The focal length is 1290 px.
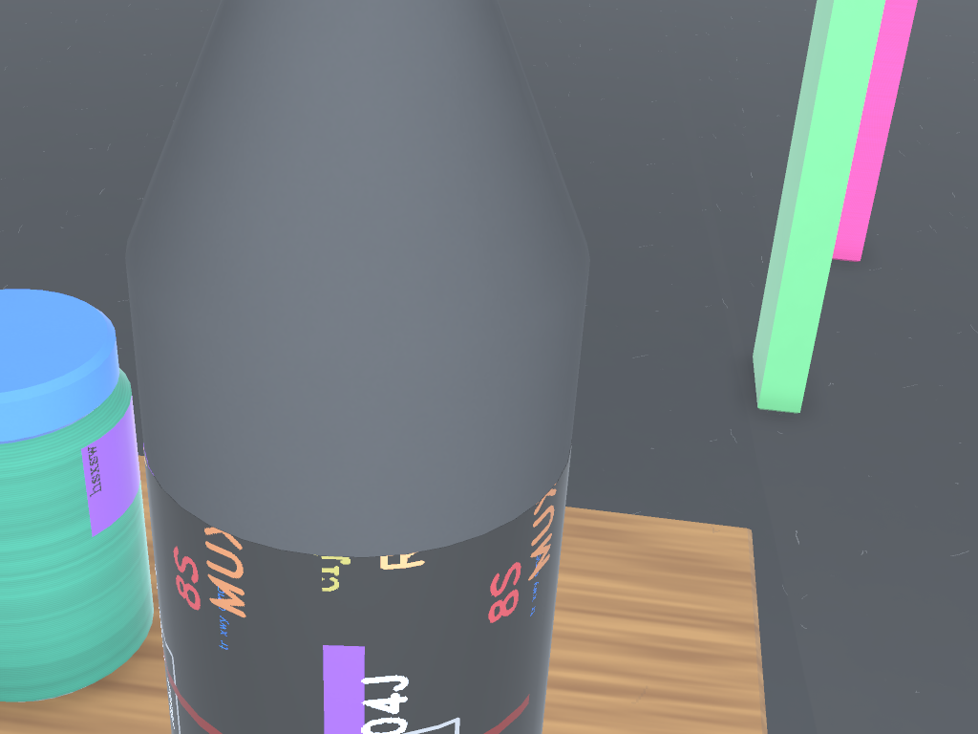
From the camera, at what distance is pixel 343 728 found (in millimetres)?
219

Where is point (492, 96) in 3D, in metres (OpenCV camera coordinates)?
(0.000, -0.039, 0.187)

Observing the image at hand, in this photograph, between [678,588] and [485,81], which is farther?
[678,588]

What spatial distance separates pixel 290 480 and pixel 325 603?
0.024 metres

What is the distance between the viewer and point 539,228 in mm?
195

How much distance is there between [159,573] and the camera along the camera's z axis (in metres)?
0.229

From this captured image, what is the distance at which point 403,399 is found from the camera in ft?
0.614

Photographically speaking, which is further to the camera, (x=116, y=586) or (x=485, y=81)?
(x=116, y=586)

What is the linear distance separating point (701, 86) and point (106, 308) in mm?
1535

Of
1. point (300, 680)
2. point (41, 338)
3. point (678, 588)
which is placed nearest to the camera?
point (300, 680)

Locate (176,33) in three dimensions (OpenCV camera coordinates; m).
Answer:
(-0.723, -0.769, 2.989)

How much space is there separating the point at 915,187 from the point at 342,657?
2.373 meters

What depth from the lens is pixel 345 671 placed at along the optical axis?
0.697ft

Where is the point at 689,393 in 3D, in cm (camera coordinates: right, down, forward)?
(26.7, 3.5, 172.4)

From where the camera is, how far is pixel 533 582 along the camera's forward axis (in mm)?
225

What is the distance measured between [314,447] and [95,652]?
8.20 inches

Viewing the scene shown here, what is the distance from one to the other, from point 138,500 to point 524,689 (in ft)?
0.561

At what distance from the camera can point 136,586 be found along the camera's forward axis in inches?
14.77

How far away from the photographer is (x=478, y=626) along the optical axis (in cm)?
21.7

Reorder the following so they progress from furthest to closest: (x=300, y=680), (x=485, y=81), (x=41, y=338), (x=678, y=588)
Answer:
(x=678, y=588)
(x=41, y=338)
(x=300, y=680)
(x=485, y=81)

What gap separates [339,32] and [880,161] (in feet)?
6.450

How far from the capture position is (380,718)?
21.9 cm

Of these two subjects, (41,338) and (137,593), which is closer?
(41,338)
